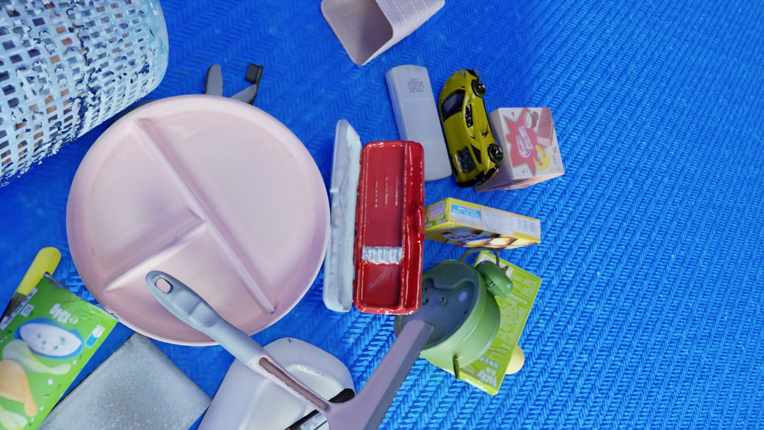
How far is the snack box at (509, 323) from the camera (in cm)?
66.4
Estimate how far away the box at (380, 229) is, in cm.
58.8
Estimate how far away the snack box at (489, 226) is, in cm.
66.2
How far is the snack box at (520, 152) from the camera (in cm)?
72.6
